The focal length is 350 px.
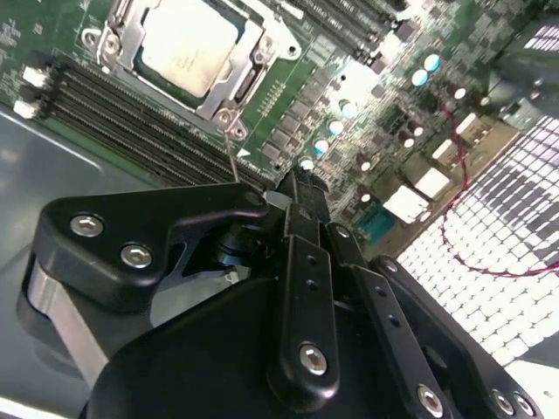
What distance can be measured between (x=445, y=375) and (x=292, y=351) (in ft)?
0.169

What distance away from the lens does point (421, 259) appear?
19.2cm

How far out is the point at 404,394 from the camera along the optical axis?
63mm

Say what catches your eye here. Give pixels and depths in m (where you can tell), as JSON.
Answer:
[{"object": "cpu cover", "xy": [246, 54], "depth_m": 0.184}, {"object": "thin wire locking lever", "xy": [233, 166]}]

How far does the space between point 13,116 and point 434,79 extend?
0.804 feet

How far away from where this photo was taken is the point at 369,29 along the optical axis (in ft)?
0.587

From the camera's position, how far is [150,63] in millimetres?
184

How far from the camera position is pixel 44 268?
0.068 m

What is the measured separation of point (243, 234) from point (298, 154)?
0.395ft

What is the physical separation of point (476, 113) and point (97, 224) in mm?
202

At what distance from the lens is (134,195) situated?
0.280ft

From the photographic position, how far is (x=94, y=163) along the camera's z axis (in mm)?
213

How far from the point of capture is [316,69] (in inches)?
7.56

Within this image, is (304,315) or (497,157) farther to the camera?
(497,157)

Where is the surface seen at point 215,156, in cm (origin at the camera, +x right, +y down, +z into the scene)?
(-3.9, -3.2, 21.7)

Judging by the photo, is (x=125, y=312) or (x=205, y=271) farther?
(x=205, y=271)

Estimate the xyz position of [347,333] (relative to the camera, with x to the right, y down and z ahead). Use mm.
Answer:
(16, 30, 81)

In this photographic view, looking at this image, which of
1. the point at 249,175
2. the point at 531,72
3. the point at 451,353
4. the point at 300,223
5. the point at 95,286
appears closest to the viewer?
the point at 95,286
